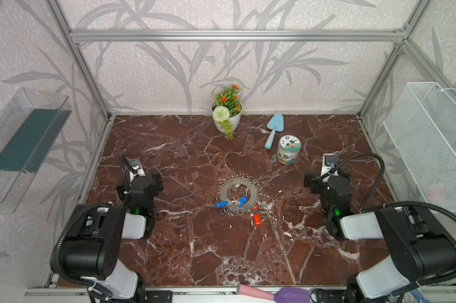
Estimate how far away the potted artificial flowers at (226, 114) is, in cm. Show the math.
Real size ≈ 20.5 cm
Endpoints: (226, 88), (226, 139)
Apparent size = 139 − 88 = 51 px
Focal length ≈ 270 px
Distance from the camera = focal length × real size / apparent size = 270 × 20.5 / 51 = 108.5 cm
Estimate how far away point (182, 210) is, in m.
0.940
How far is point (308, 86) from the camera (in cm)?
119.0
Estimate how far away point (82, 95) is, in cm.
109.9
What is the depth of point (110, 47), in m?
1.025
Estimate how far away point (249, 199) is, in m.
0.960
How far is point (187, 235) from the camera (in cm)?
88.3
